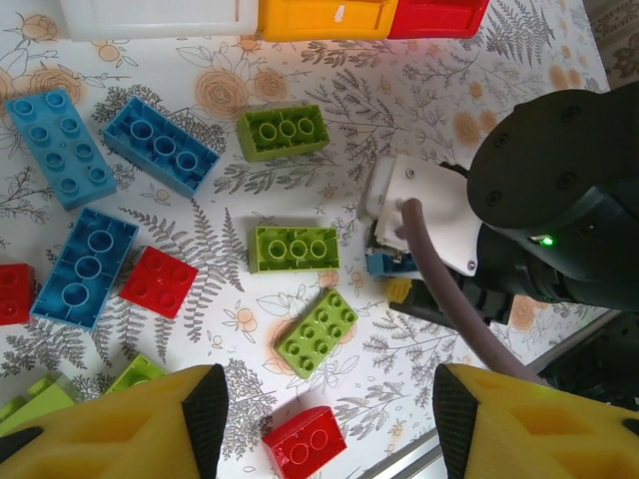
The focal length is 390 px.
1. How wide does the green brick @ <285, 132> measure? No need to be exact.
Roughly 0.04 meters.
